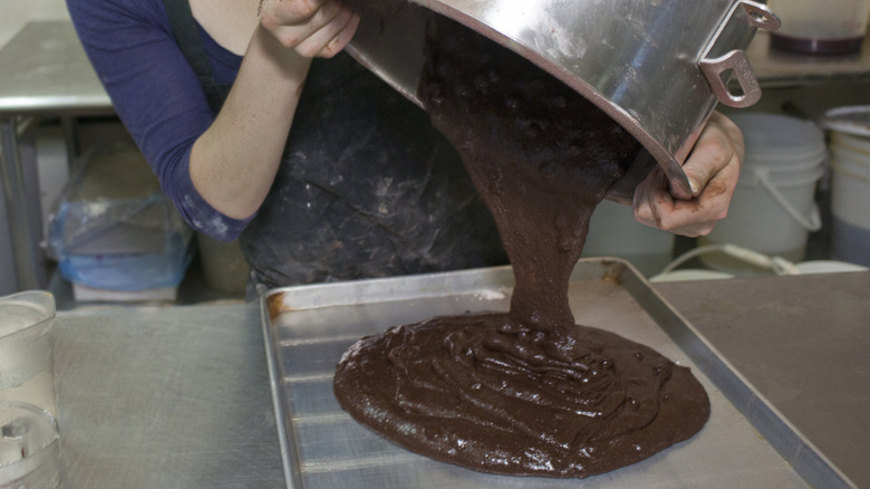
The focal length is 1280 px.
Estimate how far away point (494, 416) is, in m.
1.684
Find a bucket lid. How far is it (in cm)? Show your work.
Location: (780, 137)
Endpoints: (728, 116), (825, 150)
Apparent span = sqrt((825 - 728)^2 + (150 - 116)^2) = 103 px
Real span ≈ 21.8 cm
Depth = focal length * real span / apparent span = 1280 * 21.8 / 103 = 270.9 cm
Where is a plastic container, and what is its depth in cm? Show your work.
Location: (772, 191)
Endpoints: (744, 272), (795, 118)
Apparent span = sqrt((795 - 744)^2 + (272 - 118)^2) = 162 px
Real span ≈ 34.5 cm
Depth = focal length * real span / apparent span = 1280 * 34.5 / 162 = 272.6 cm
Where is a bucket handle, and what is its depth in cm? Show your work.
Location: (788, 205)
Endpoints: (753, 169), (821, 228)
Apparent span = sqrt((821 - 753)^2 + (228 - 169)^2) = 90 px
Real span ≈ 19.0 cm
Depth = focal length * real span / apparent span = 1280 * 19.0 / 90 = 270.2 cm
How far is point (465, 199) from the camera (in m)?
1.933
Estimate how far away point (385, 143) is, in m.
1.889
